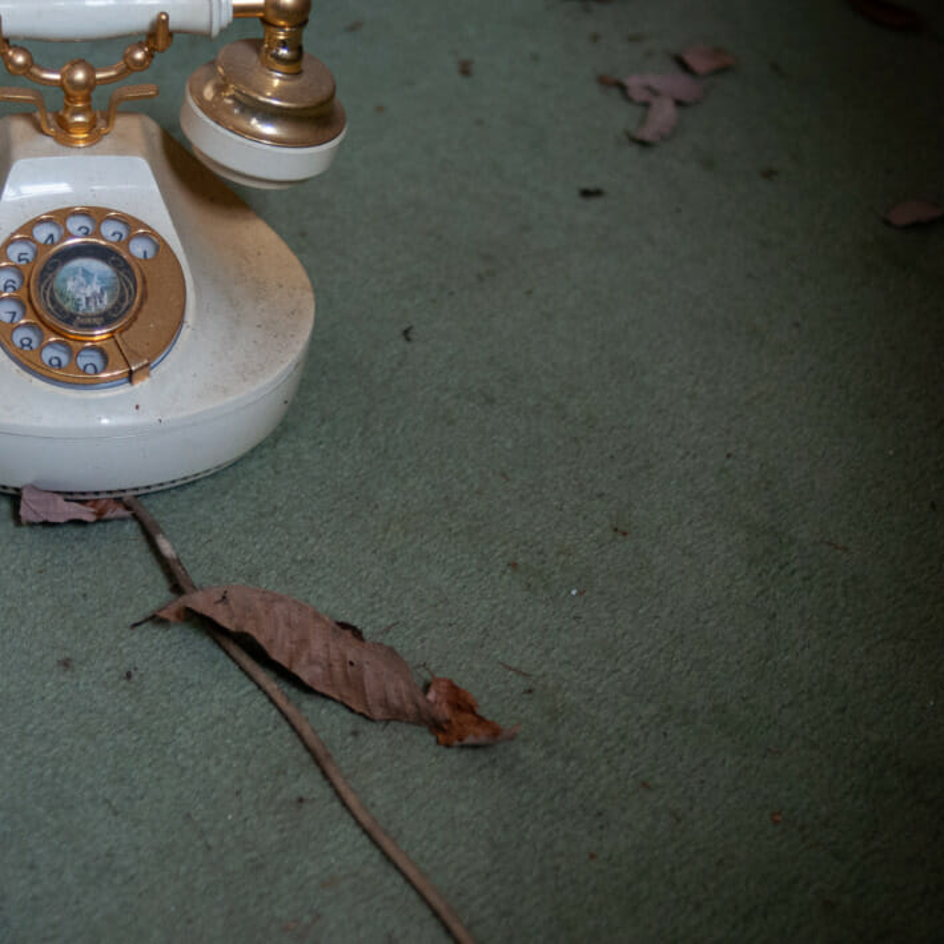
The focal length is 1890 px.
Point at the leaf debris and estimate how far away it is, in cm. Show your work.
Pixel: (340, 662)
Opposite edges: (183, 594), (506, 738)
Apparent size = √((506 − 183)² + (738 − 594)²) = 354 px
Real size ≈ 16.2 cm
Depth = focal length × real size ÷ apparent size = 1890 × 16.2 ÷ 354 = 86.5 cm
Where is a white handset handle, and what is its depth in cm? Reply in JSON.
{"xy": [75, 7], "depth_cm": 81.8}
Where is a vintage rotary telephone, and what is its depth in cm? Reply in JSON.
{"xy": [43, 238], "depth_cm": 87.1}
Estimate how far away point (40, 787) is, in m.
0.82
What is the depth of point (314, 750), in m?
0.84
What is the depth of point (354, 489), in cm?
96.1
